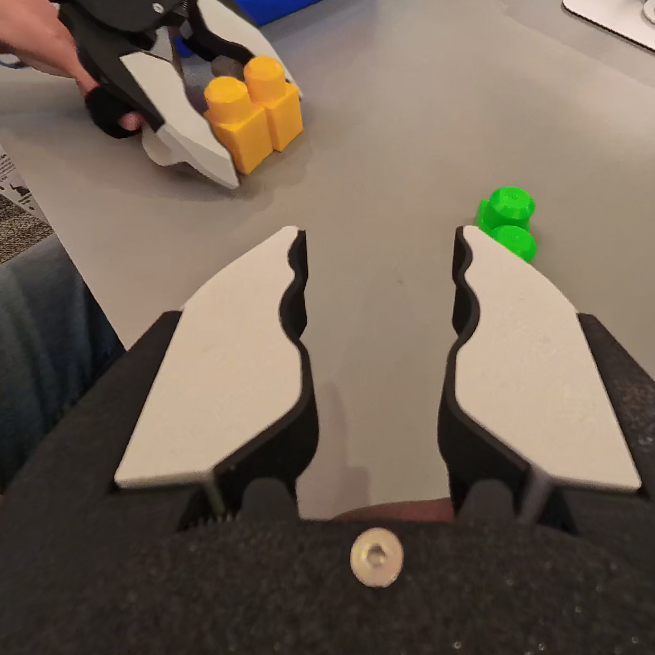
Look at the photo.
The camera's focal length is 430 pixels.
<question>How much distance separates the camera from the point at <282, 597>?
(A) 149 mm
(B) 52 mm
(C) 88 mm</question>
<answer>(B)</answer>
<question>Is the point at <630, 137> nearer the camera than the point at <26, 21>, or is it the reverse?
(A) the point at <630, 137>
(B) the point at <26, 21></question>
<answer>(B)</answer>
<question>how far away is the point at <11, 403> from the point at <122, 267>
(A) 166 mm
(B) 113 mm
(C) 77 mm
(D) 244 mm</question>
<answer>(D)</answer>
